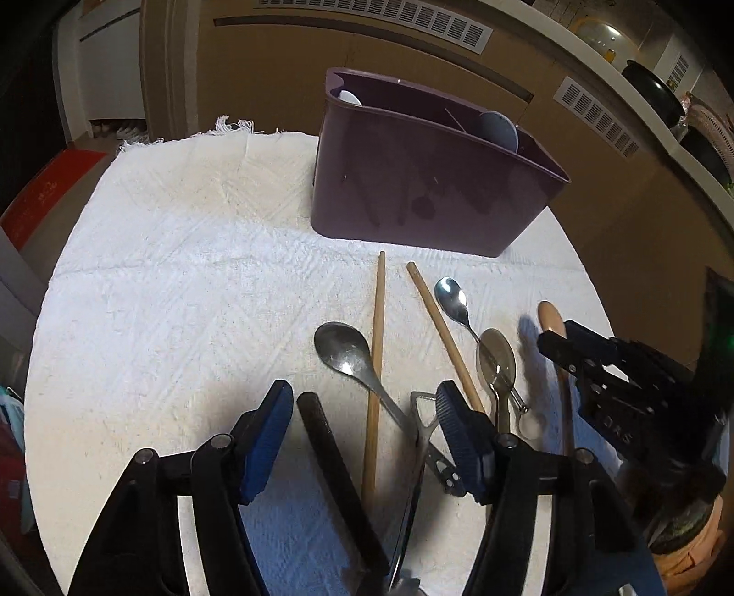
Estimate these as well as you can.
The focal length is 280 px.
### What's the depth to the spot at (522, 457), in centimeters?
6.4cm

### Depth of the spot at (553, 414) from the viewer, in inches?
7.1in

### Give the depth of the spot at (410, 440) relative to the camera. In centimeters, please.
14.9cm

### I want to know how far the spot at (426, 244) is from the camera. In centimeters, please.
21.9cm

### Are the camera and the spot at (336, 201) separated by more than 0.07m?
yes

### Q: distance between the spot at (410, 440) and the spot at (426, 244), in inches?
5.8in

